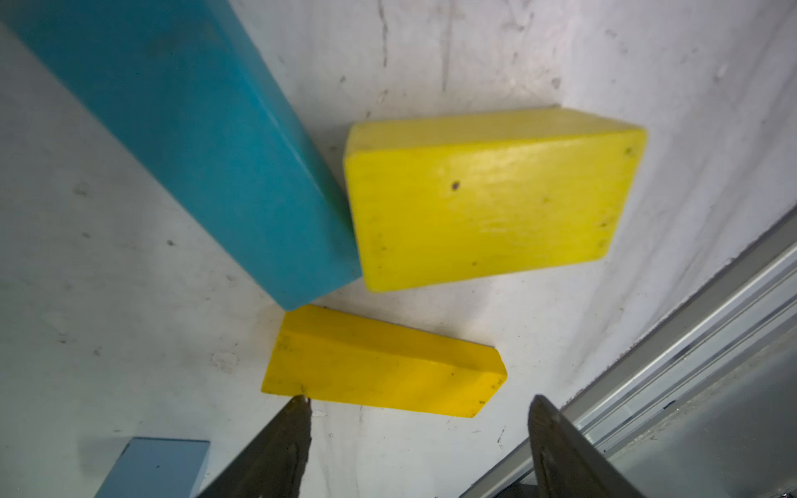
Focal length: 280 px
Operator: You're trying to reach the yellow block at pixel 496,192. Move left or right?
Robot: That's right.
